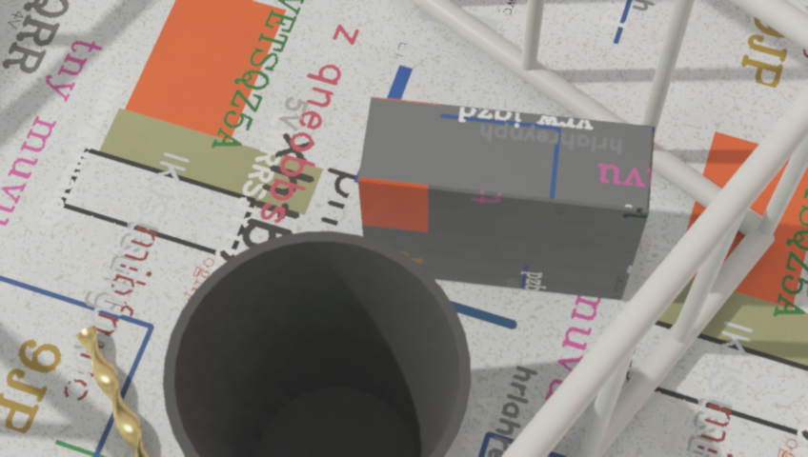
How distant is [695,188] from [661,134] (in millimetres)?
28

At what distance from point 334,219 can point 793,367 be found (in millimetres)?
159

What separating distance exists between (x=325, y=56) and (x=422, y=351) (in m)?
0.149

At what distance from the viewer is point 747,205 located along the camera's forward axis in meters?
0.385

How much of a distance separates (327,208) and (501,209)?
0.286 feet

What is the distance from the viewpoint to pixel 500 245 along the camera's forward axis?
1.557ft

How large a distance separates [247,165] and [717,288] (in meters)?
0.165

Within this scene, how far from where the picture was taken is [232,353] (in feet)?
1.434

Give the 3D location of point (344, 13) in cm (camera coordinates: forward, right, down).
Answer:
(55.1, -2.2, -7.8)

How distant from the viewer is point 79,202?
52.1 centimetres

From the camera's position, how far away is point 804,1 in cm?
55.0

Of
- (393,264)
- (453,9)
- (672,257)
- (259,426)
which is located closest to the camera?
(672,257)

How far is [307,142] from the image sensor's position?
52.9cm

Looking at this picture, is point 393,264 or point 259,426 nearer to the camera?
point 393,264

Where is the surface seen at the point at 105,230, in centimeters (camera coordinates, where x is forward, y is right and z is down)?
(51.7, -10.1, 0.1)

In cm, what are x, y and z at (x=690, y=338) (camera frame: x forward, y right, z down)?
(48.9, 9.2, 3.5)

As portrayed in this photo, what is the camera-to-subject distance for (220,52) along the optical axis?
54.5 centimetres

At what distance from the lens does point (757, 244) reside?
0.501 metres

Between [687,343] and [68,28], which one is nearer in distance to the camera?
[687,343]

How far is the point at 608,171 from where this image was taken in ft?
1.459

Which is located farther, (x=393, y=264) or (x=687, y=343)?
(x=687, y=343)

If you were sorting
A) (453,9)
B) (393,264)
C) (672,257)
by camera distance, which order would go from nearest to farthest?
(672,257)
(393,264)
(453,9)
